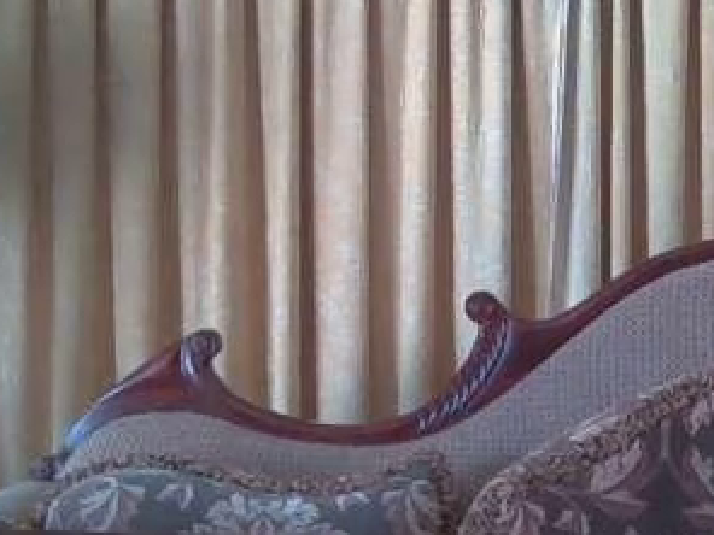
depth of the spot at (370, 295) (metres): 2.37
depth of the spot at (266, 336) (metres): 2.44
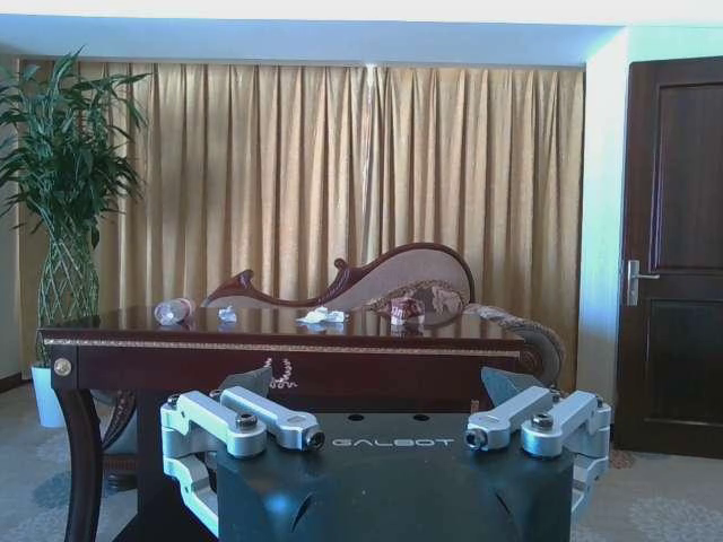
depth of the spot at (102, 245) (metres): 3.16
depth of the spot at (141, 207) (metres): 3.15
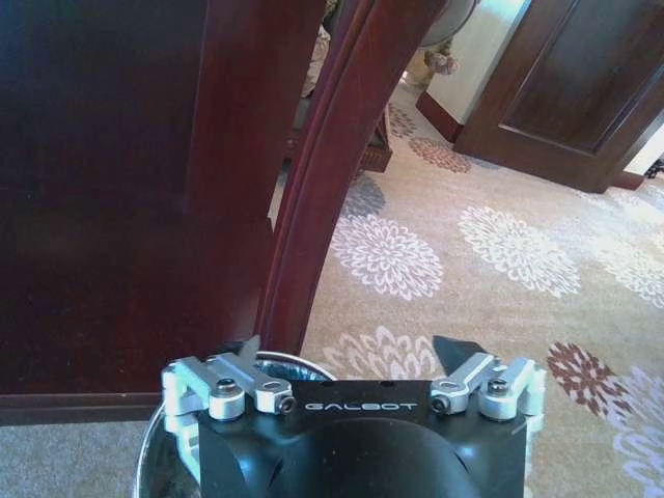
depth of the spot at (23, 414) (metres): 0.50
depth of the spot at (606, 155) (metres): 1.88
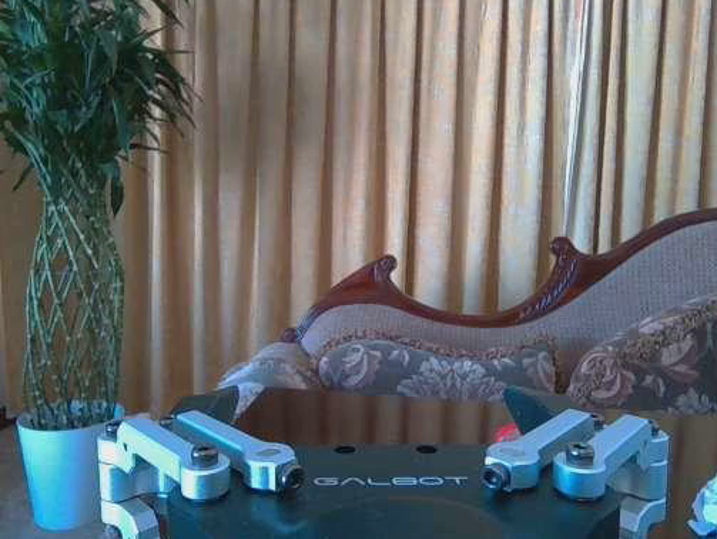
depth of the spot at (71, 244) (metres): 1.73
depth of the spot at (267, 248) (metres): 2.41
